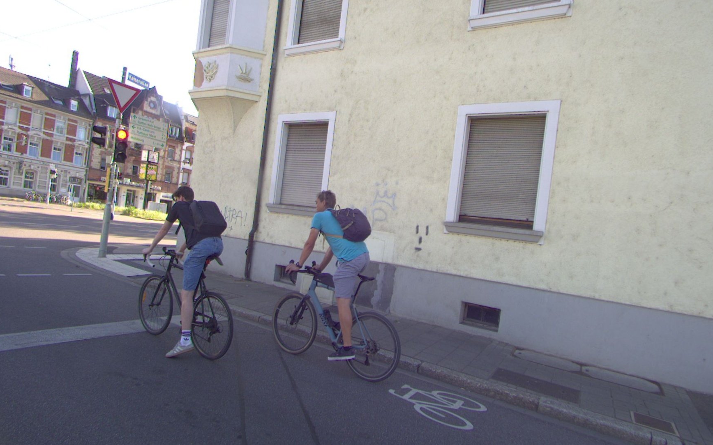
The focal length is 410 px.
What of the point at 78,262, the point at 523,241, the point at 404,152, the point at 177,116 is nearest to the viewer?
the point at 523,241

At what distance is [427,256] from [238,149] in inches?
203

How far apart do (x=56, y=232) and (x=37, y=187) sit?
148ft

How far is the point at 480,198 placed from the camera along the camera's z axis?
6.77 meters

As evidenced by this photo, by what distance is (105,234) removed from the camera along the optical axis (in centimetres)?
1641

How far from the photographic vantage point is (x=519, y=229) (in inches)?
252

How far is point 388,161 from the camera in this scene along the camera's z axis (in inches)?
296

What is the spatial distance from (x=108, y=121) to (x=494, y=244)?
62.5 metres

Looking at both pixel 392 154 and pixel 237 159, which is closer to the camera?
pixel 392 154

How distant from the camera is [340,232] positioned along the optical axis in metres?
4.45

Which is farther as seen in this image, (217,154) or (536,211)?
(217,154)

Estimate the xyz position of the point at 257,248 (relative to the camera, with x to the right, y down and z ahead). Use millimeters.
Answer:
(-2181, 544, 8885)

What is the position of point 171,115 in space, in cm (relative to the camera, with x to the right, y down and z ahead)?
(-3071, -1715, 6694)

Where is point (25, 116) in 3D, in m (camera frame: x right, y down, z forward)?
(-39.36, -12.15, 47.67)

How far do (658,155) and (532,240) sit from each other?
6.23ft

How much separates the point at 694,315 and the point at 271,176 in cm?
747

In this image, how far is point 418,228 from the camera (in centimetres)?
708

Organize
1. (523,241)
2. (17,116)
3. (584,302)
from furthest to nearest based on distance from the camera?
(17,116)
(523,241)
(584,302)

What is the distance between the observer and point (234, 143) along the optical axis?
955 centimetres

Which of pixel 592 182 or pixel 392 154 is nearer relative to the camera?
pixel 592 182

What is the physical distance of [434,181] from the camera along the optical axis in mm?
7056

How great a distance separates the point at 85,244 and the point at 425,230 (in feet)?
36.6

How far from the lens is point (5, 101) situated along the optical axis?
151 feet
